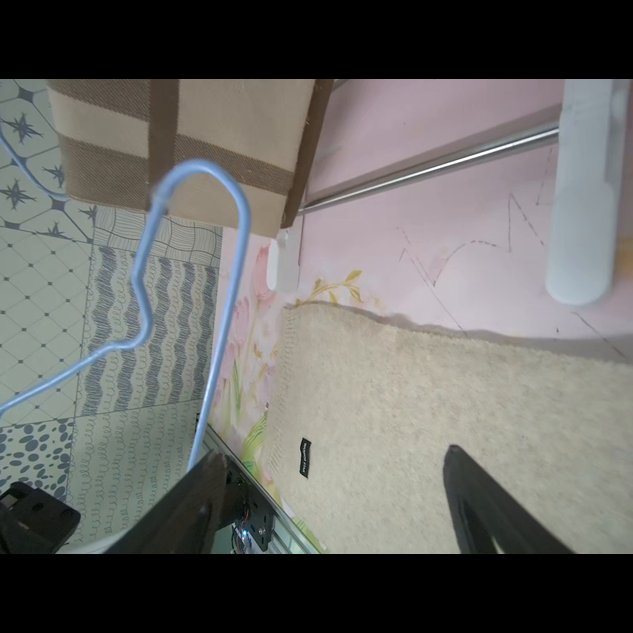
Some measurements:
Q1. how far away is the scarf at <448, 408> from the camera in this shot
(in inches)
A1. 9.5 inches

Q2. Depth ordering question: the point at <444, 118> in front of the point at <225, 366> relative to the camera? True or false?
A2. true

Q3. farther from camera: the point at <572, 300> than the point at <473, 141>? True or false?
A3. false

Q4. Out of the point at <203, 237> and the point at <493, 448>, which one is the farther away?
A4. the point at <203, 237>

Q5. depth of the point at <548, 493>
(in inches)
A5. 7.4 inches

